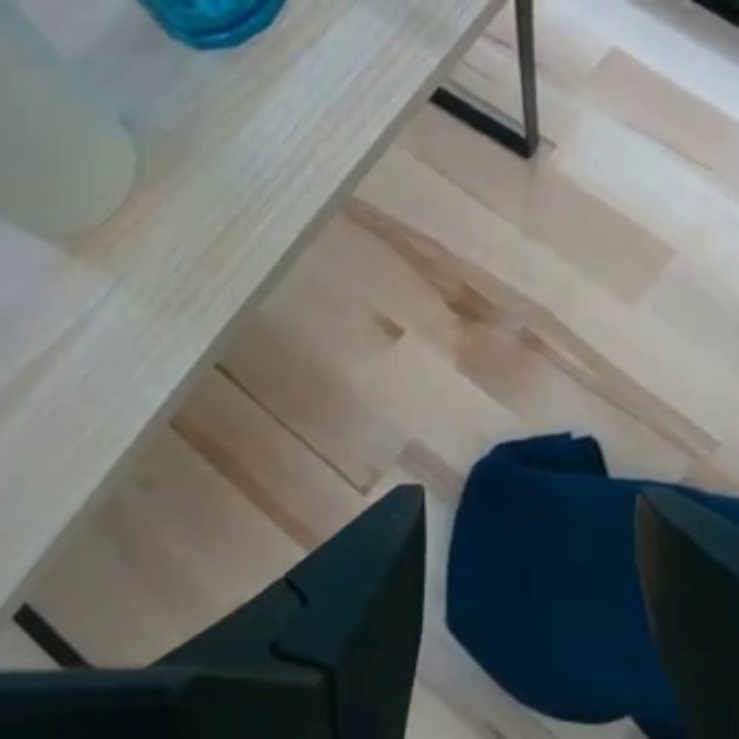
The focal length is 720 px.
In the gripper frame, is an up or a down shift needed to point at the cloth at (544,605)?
Move down.

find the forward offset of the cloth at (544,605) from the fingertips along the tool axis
194 mm along the approach axis.

